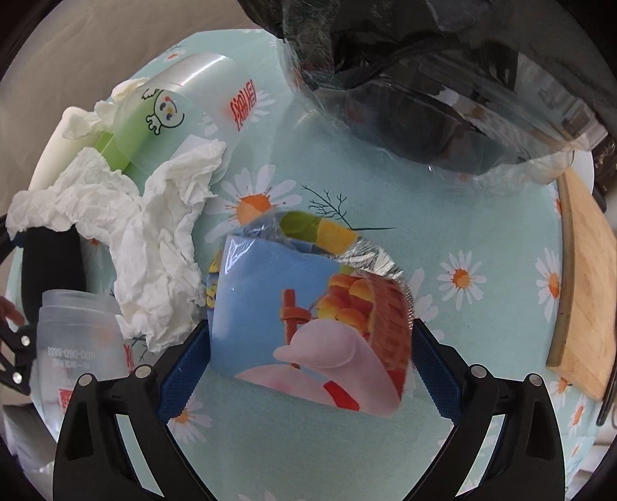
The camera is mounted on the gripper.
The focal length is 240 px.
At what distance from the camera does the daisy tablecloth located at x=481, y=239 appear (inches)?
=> The daisy tablecloth located at x=481, y=239 sits about 5.0 in away.
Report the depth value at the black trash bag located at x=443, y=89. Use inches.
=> It's about 2.1 in away.
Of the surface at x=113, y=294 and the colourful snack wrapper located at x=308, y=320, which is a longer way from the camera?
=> The surface at x=113, y=294, it's more distant.
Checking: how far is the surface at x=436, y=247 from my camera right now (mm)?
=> The camera is 125 mm from the surface at x=436, y=247.
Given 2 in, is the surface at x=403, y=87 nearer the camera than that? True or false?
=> false
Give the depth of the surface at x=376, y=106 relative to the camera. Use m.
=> That's 0.083 m.
